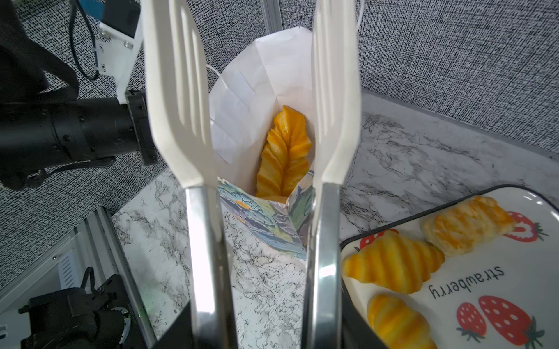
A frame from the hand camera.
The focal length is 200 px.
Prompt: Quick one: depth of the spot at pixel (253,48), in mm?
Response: Roughly 282 millimeters from the viewpoint.

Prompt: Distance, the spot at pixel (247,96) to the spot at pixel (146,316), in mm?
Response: Just about 426 millimeters.

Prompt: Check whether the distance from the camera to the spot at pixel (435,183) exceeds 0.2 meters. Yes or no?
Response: yes

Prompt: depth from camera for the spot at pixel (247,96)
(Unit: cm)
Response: 28.6 centimeters.

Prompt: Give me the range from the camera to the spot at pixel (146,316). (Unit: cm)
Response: Depth: 37.2 centimeters.

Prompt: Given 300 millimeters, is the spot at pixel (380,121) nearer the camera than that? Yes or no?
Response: no

